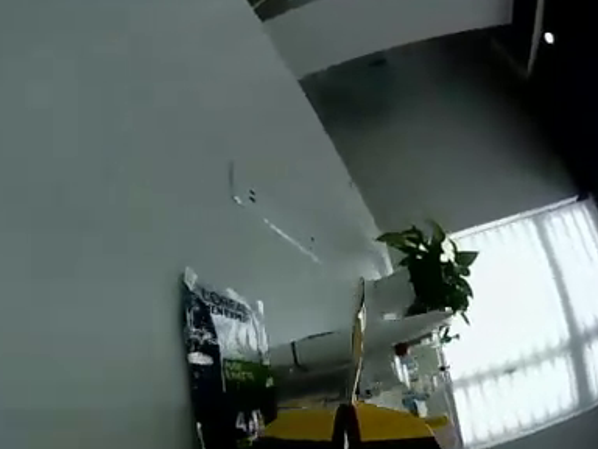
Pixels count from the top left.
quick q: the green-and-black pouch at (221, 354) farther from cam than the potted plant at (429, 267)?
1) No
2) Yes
1) No
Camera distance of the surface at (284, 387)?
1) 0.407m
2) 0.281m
2) 0.281m
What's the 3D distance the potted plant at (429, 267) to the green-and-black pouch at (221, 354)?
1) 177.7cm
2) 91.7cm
2) 91.7cm
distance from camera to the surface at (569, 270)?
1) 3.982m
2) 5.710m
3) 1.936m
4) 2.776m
3) 1.936m
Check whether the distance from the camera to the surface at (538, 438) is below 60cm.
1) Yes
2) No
2) No
